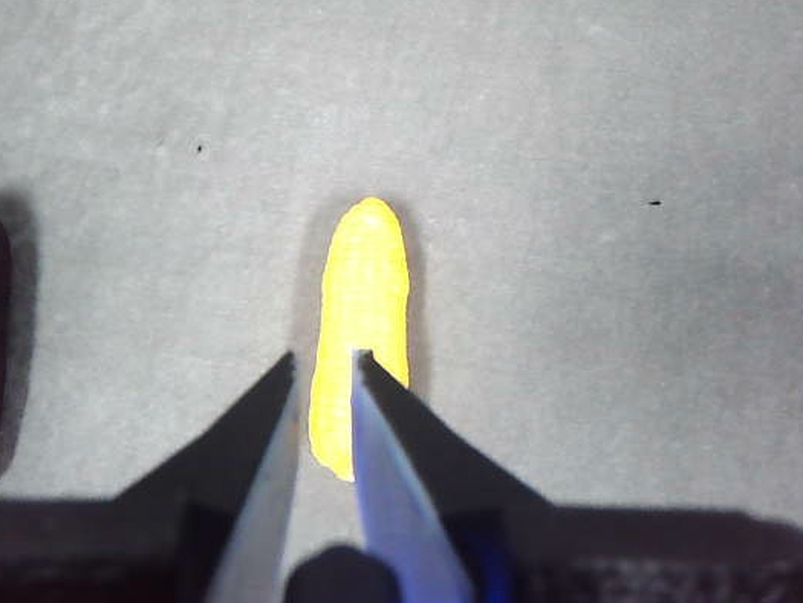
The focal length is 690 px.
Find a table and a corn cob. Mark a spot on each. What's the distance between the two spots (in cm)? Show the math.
Table: at (568, 98), depth ≈ 37.7 cm
Corn cob: at (360, 328), depth ≈ 30.5 cm
Offset across the image ≈ 16.4 cm
Depth offset = 37.7 - 30.5 = 7.2 cm
Total distance = √(offset across the image² + depth offset²) = √(16.4² + 7.2²) = 17.9 cm
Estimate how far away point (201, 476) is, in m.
0.083
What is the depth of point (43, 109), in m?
0.416
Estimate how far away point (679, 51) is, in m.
0.379
